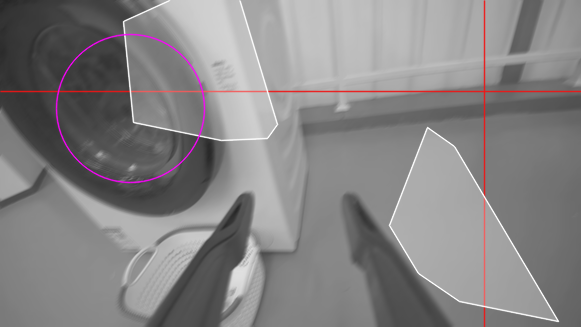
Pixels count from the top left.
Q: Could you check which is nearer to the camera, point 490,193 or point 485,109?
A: point 490,193
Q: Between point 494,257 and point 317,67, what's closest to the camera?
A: point 494,257
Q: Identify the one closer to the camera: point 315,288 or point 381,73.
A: point 315,288
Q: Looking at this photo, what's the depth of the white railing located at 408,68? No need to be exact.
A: roughly 1188 mm
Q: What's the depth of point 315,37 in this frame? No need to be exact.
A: roughly 1203 mm
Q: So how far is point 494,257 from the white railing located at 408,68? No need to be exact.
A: roughly 1052 mm
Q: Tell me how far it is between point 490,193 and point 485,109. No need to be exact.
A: roughly 660 mm
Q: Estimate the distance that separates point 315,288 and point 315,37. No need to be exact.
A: roughly 1249 mm
